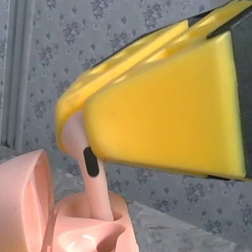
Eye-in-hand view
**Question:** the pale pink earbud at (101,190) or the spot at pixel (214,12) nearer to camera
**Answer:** pale pink earbud at (101,190)

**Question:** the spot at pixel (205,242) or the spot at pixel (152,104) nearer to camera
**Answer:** spot at pixel (152,104)

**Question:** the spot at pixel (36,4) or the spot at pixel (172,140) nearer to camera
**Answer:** spot at pixel (172,140)

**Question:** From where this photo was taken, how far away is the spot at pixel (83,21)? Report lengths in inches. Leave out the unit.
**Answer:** 30.2

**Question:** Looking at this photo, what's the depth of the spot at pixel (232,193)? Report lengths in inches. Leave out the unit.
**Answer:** 28.5

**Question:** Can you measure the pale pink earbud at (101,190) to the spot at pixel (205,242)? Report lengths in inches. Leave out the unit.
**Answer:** 24.1

